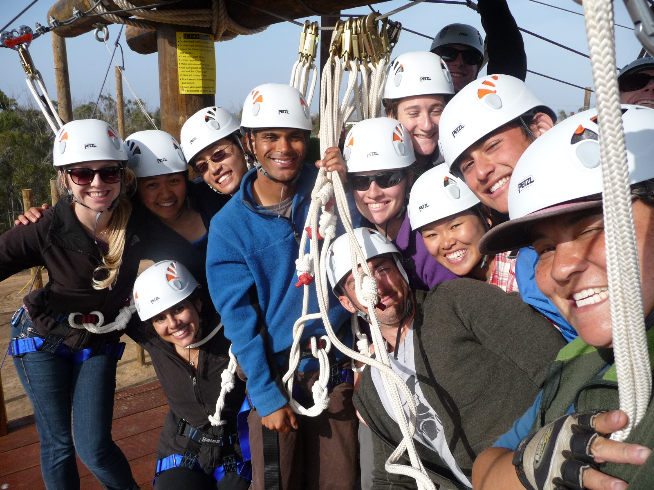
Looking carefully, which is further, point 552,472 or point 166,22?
point 166,22

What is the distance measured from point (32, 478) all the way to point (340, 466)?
8.08ft

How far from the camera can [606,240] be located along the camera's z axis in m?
0.80

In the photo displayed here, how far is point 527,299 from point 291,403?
1.26m

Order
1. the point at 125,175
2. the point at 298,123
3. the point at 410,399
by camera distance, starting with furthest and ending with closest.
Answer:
the point at 125,175 > the point at 298,123 > the point at 410,399

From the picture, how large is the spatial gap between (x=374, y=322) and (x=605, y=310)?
3.23 feet

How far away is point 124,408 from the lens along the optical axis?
4230 millimetres

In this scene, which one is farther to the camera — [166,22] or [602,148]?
[166,22]

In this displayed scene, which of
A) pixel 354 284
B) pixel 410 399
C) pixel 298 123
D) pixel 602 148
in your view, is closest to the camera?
pixel 602 148

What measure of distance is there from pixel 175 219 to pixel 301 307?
1157mm

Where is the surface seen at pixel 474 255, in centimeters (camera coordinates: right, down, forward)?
(72, 5, 226)

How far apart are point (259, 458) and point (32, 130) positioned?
21672 millimetres

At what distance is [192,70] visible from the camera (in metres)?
3.36

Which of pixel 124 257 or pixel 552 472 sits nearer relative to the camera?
pixel 552 472

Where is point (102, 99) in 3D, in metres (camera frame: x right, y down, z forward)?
(-13.49, -8.73, 27.86)

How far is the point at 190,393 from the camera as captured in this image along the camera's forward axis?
9.36ft

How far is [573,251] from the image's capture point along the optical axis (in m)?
1.10

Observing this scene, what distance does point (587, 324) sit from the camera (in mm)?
1064

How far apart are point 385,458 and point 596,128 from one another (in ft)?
5.55

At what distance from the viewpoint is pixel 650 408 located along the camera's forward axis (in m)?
0.86

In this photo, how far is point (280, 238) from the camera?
2.41 meters

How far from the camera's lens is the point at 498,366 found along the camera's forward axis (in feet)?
6.16

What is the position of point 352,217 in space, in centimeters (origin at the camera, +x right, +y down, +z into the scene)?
(14, -16, 260)
